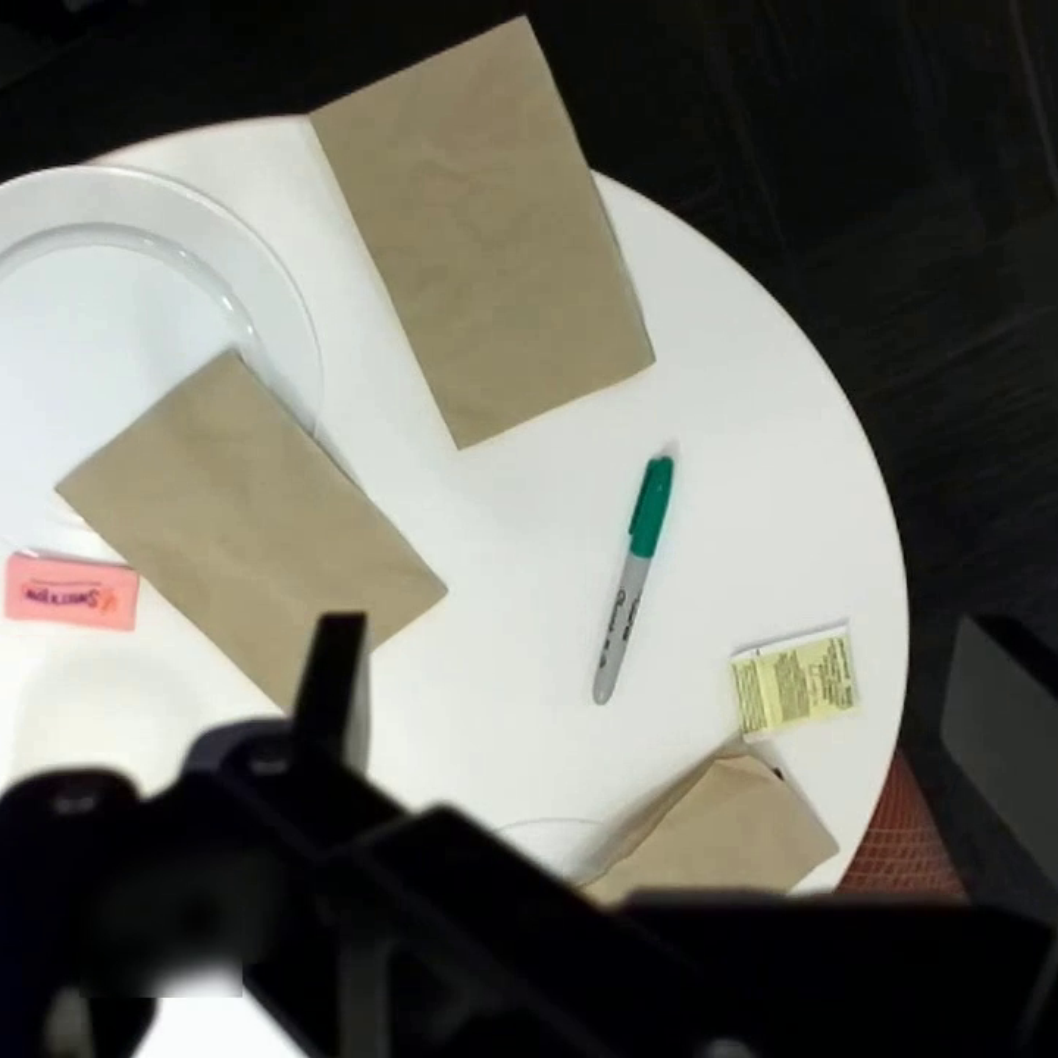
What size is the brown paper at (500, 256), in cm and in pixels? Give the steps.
Real size ≈ 16.2 cm
Opposite edges: (417, 65), (564, 402)
Apparent size = √((564 - 417)² + (402 - 65)²) = 368 px
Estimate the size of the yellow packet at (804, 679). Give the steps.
Real size ≈ 6.5 cm
Opposite edges: (738, 696), (853, 667)
Apparent size = √((853 - 738)² + (696 - 667)²) = 119 px
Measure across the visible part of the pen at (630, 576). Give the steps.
Real size ≈ 13.8 cm
Opposite edges: (595, 702), (665, 456)
Apparent size = √((665 - 595)² + (702 - 456)²) = 256 px
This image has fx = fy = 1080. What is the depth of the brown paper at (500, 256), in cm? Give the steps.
Depth = focal length × real size / apparent size = 1080 × 16.2 / 368 = 47.5 cm
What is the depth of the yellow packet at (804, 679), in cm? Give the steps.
Depth = focal length × real size / apparent size = 1080 × 6.5 / 119 = 59.0 cm
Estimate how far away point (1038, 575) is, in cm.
141.6
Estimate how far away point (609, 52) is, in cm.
116.1
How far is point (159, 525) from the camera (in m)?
0.506
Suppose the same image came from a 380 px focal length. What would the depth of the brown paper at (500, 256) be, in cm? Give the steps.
Depth = focal length × real size / apparent size = 380 × 16.2 / 368 = 16.7 cm
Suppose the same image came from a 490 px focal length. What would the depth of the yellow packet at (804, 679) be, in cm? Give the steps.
Depth = focal length × real size / apparent size = 490 × 6.5 / 119 = 26.8 cm
